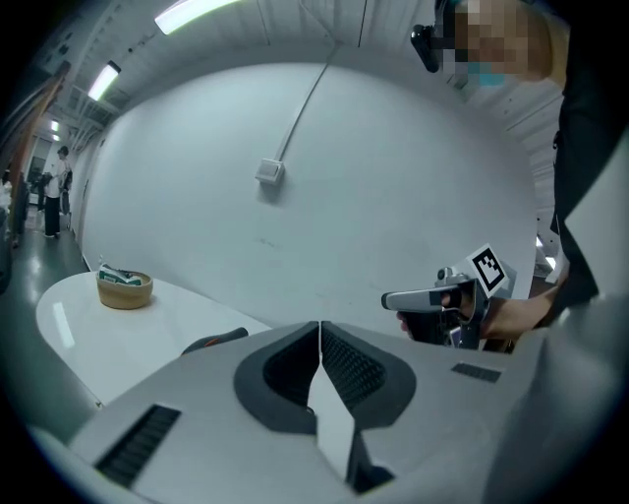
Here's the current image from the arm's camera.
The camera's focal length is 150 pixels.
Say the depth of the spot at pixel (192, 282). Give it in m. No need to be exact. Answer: Roughly 0.56 metres.
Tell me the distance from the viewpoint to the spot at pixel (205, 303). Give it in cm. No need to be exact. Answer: 51 centimetres from the camera.
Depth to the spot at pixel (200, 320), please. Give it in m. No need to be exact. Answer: The camera is 0.41 metres from the spot at pixel (200, 320).
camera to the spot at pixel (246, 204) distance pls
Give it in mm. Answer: The spot at pixel (246, 204) sits about 554 millimetres away.
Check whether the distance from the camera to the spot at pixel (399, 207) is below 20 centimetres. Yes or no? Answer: No
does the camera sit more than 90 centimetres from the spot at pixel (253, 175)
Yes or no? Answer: No
